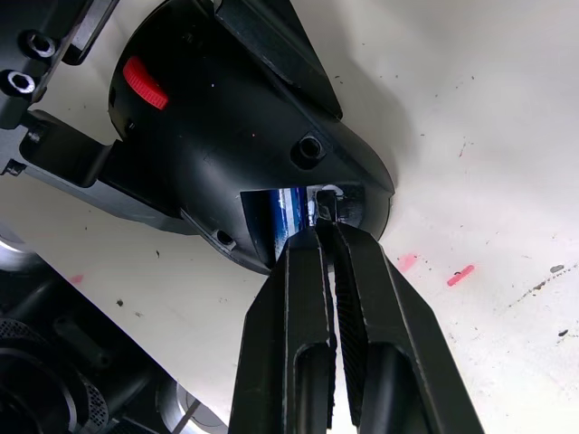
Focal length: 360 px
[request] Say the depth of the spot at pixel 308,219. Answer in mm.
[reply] roughly 117 millimetres
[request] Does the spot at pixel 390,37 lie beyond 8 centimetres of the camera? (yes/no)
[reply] yes
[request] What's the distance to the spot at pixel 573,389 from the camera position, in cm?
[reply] roughly 13.3 centimetres
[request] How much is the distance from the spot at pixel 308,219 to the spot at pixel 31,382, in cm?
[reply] roughly 28.9 centimetres
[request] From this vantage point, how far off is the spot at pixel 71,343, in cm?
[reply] roughly 29.9 centimetres
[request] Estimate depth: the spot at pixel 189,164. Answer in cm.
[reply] roughly 10.9 centimetres
